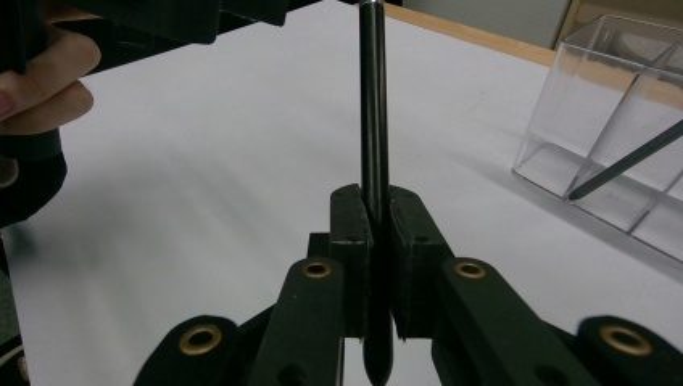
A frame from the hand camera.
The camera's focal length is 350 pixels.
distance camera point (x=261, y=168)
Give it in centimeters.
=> I'd say 28.7 centimeters.
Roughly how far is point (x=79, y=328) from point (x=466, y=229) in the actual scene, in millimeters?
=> 239 millimeters
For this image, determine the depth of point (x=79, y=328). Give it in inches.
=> Maybe 7.7 inches.
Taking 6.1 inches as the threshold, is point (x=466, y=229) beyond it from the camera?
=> yes
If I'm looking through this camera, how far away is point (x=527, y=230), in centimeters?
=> Maybe 23.0 centimeters.
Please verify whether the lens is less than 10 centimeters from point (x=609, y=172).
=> no
